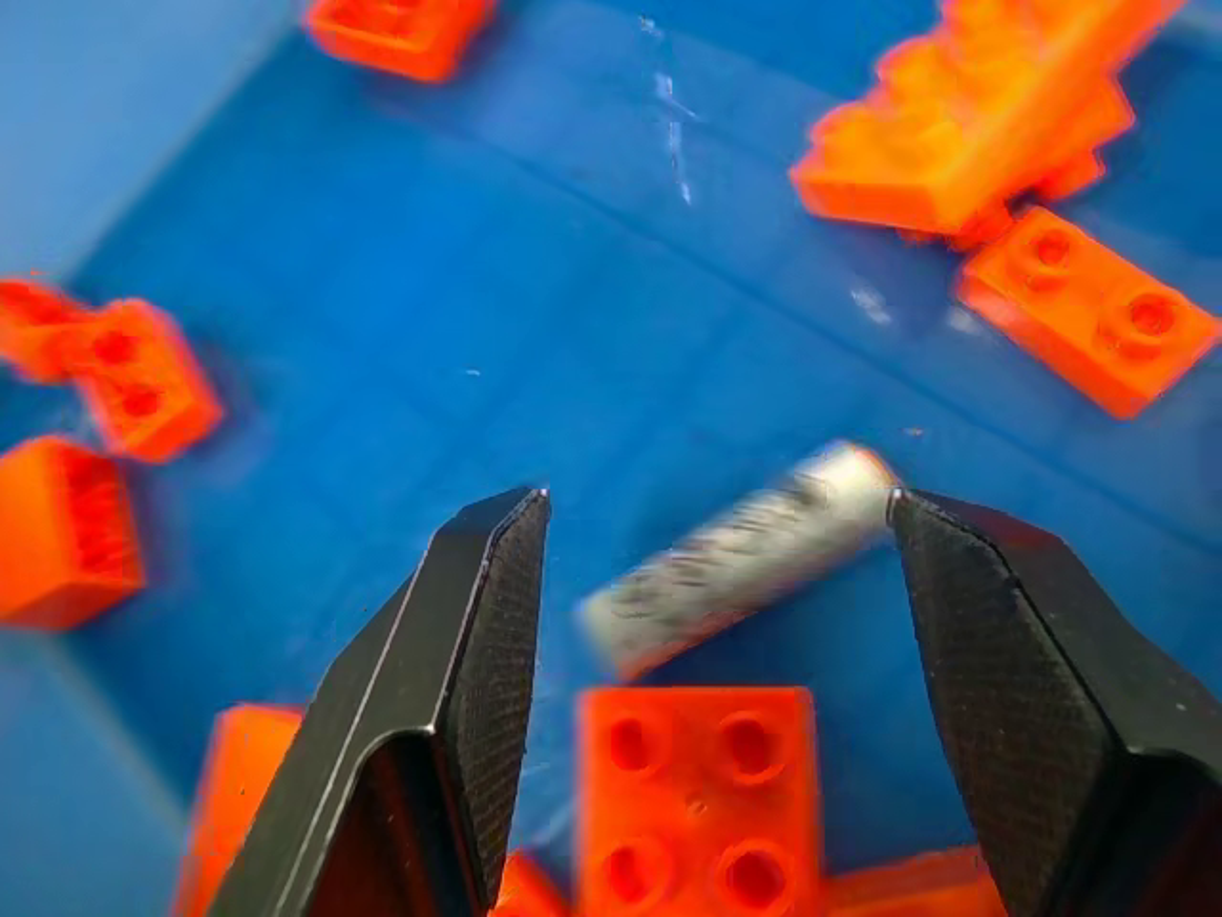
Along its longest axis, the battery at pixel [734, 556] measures 53 mm.
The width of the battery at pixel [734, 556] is 15 mm.
